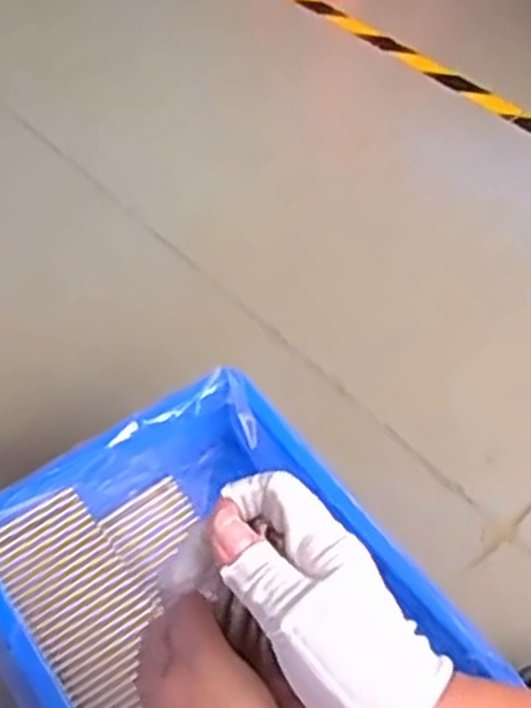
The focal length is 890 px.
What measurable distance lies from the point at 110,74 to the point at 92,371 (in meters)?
0.901

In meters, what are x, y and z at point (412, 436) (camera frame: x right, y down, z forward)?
(0.176, 0.097, 1.079)

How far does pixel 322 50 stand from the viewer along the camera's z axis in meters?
1.580

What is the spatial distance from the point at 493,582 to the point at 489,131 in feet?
2.307

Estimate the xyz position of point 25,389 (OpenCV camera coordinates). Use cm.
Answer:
(-30.5, 4.4, 112.8)

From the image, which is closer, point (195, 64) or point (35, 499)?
point (35, 499)

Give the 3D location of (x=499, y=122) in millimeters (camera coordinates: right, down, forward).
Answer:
(374, -370, 1397)

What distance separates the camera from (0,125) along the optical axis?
142.9cm

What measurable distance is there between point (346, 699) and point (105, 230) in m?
0.981

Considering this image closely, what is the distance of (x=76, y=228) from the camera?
125.4 cm

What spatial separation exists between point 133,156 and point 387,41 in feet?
1.783

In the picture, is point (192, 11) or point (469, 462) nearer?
point (469, 462)

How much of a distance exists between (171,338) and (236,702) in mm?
821

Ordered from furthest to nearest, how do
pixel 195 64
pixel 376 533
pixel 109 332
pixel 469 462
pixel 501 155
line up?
pixel 195 64 → pixel 501 155 → pixel 109 332 → pixel 469 462 → pixel 376 533

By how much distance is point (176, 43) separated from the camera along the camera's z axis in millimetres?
1776

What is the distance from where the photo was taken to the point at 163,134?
1730 millimetres

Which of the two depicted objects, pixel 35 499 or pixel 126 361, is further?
pixel 126 361

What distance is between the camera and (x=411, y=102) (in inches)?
56.13

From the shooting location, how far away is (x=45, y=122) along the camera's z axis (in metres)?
1.822

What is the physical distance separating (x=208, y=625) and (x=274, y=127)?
127.4 centimetres

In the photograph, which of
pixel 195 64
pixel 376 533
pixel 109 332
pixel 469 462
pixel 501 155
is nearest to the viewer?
pixel 376 533

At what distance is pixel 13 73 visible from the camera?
1.850 meters

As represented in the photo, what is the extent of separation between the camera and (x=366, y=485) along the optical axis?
1073 millimetres
